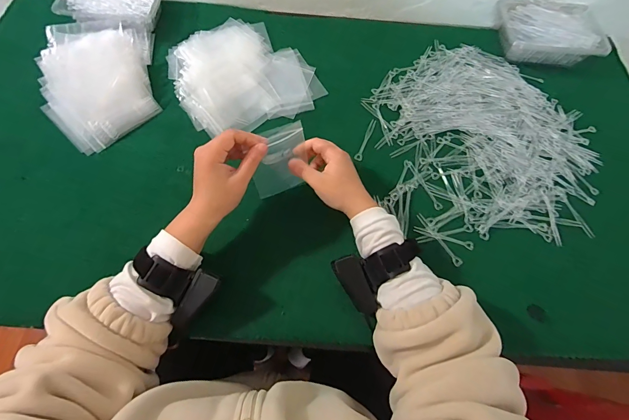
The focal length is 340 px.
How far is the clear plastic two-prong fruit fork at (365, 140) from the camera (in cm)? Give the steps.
Opposite edges: (373, 119), (357, 161)
Actual size ≈ 7.4 cm
Apparent size = √((373 − 357)² + (161 − 119)²) = 45 px
Depth = focal length × actual size ÷ apparent size = 340 × 7.4 ÷ 45 = 55.9 cm
